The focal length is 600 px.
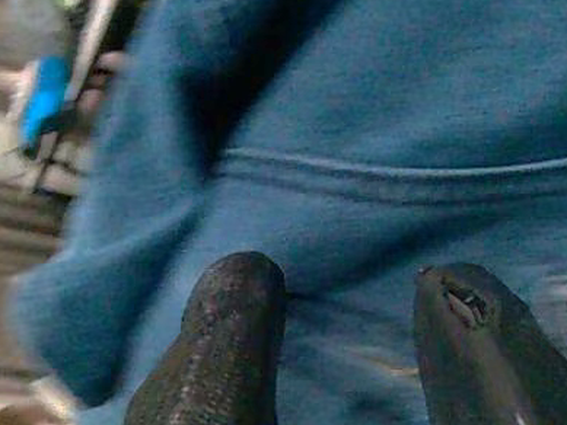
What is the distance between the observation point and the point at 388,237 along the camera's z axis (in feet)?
0.419

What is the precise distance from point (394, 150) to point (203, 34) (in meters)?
0.062

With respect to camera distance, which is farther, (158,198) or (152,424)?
(158,198)

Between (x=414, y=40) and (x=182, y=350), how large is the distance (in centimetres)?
9.2

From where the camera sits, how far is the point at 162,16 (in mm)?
154

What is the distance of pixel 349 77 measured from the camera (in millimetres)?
141

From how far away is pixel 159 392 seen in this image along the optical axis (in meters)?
0.064

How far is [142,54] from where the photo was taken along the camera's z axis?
0.163m

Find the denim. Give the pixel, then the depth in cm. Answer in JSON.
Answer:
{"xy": [443, 66], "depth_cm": 12.6}

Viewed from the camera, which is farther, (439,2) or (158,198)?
(158,198)

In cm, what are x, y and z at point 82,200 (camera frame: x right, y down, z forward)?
(-6.4, -0.4, 18.8)

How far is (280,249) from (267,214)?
1.0 cm

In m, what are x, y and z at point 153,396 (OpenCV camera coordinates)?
(-0.014, 0.020, 0.064)

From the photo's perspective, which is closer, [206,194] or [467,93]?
[467,93]

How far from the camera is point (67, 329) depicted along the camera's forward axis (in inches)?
6.98

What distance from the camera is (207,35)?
15.6 cm

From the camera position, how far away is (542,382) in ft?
0.204
